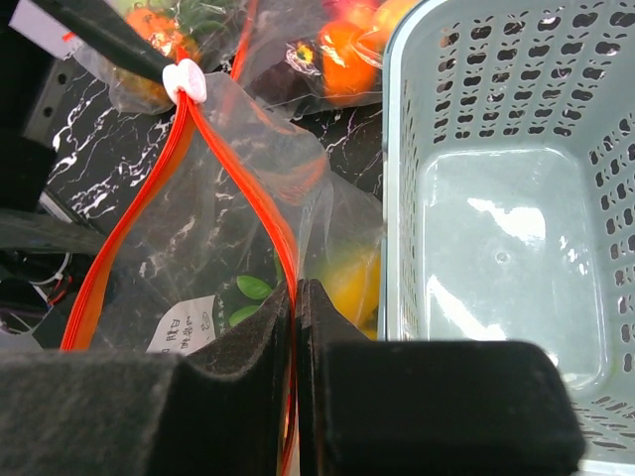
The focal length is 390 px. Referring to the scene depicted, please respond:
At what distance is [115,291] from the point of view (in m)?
0.435

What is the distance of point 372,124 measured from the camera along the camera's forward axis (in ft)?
1.434

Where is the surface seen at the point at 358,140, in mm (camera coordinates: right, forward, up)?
(45, 434, 113)

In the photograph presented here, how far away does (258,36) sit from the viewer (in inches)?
19.77

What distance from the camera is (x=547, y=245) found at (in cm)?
35.2

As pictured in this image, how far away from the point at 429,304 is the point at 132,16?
0.452m

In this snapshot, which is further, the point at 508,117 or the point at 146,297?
the point at 146,297

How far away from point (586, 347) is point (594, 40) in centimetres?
23.7

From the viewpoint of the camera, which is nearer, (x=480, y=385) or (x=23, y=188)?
(x=480, y=385)

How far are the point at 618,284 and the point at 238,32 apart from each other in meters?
0.490

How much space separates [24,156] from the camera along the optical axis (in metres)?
0.204

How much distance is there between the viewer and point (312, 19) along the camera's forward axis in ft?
1.575

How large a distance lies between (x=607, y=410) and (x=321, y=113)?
455 mm

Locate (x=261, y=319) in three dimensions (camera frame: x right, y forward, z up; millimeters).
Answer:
(-14, 98, -20)

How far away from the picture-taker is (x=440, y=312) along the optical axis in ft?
1.164

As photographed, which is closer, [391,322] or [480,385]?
[480,385]

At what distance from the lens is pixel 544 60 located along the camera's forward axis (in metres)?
0.294

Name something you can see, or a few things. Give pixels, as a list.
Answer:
- white slider (185, 81)
- orange zipper strip (288, 238)
